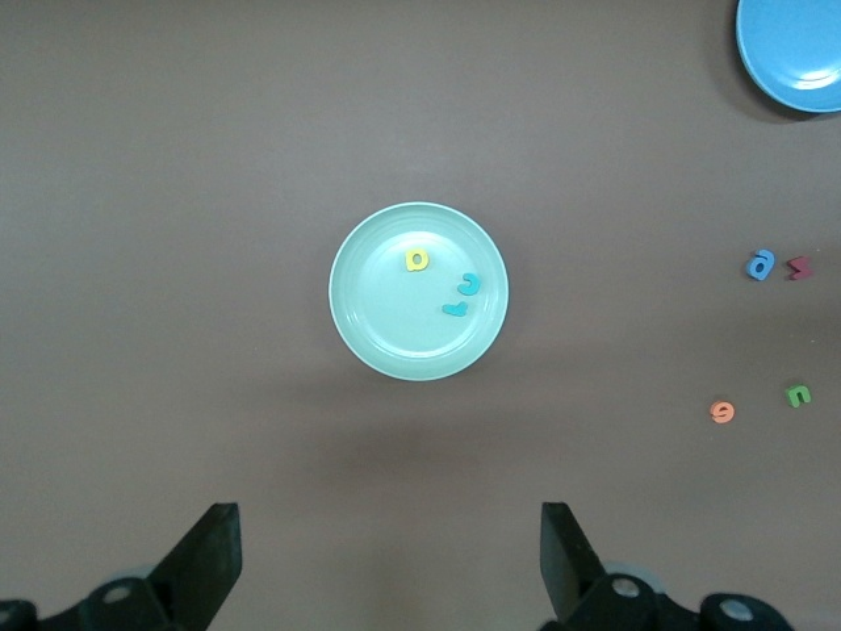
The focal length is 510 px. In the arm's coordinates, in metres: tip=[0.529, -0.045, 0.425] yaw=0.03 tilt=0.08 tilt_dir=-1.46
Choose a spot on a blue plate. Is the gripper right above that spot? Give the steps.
Blue plate: at (418, 279)
Going straight down, the gripper lands at: (413, 314)
Gap right in the image ≈ 0.006 m
Gap up in the image ≈ 0.039 m
Image right, in the arm's axes = (cos(yaw), sin(yaw)) = (cos(0.03), sin(0.03)) = (1.000, 0.030)
Image up, in the arm's axes = (-sin(yaw), cos(yaw)) = (-0.030, 1.000)
Move = gap right × image right + gap up × image up = 0.006 × (1.000, 0.030) + 0.039 × (-0.030, 1.000) = (0.005, 0.039) m
New position = tip + move = (0.529, -0.045) + (0.005, 0.039) = (0.534, -0.006) m
Length of the move = √(0.005² + 0.039²) = 0.039 m
Lined up (within 0.02 m)? 0.039 ≥ 0.02, so no
